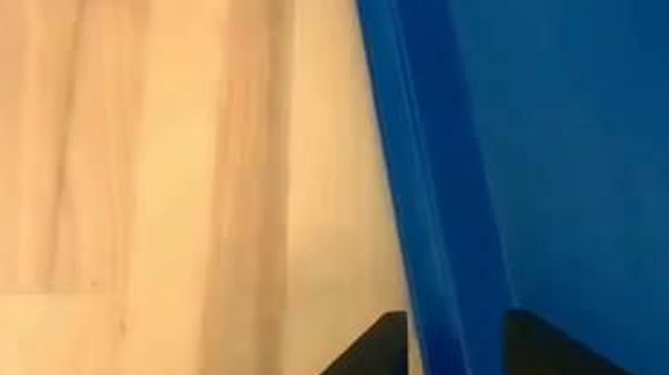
Q1. How far from the camera would you say pixel x=76, y=370 is, in cm?
A1. 16.1 centimeters

Q2. So which is further, pixel x=608, y=345 or pixel x=31, y=314?
A2. pixel x=31, y=314

Q3. I need to know: is pixel x=65, y=103 over 10 centimeters from the camera? (Y/N)
A3. Y

Q4. I'd like the distance from the camera to pixel x=181, y=103. Measure in cm.
A4. 17.1 centimeters

Q5. Depth of pixel x=65, y=316 from the viewer, in cm?
A5. 16.6 centimeters

Q6. Checking: how far is pixel x=44, y=301 from my camera right now, in cm?
A6. 16.9 centimeters

